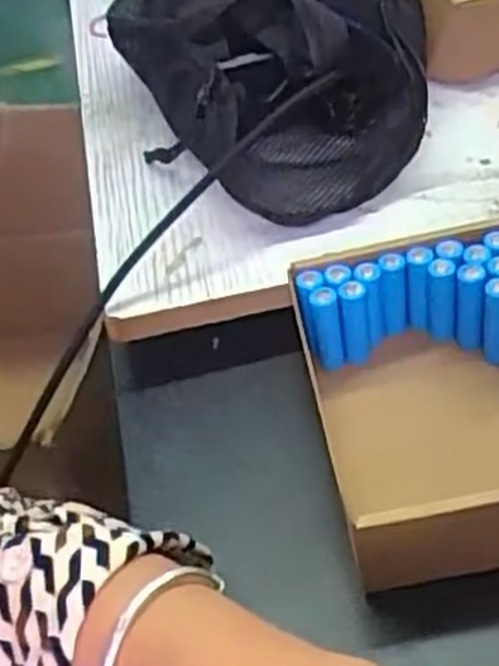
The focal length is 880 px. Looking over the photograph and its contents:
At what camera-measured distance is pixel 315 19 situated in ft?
1.578

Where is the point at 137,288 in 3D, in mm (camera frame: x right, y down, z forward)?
(-58, -23, 464)

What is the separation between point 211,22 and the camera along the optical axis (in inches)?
20.96

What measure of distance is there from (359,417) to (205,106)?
0.193 meters

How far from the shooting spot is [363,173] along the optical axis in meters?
0.504

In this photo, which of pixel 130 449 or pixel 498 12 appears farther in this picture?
pixel 498 12

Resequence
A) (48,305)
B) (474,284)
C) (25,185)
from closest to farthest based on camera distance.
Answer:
(474,284) < (25,185) < (48,305)

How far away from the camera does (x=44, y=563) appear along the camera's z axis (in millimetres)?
310

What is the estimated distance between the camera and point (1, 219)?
0.775 m

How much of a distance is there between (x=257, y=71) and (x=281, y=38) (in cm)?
3.2

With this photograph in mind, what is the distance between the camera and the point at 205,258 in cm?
47.9

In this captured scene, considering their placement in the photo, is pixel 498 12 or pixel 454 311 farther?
pixel 498 12

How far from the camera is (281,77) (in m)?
0.520

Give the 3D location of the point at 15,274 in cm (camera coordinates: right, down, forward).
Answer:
(-21.3, -5.3, 81.9)

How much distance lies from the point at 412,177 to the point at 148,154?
0.532 feet

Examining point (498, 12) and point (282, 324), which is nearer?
point (282, 324)

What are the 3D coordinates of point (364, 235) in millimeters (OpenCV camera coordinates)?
(63, -53, 478)

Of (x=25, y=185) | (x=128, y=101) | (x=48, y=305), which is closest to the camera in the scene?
(x=128, y=101)

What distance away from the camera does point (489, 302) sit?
1.386 feet

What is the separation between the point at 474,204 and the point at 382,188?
0.173ft

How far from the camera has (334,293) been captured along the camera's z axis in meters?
0.428

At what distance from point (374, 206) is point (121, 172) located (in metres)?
0.165
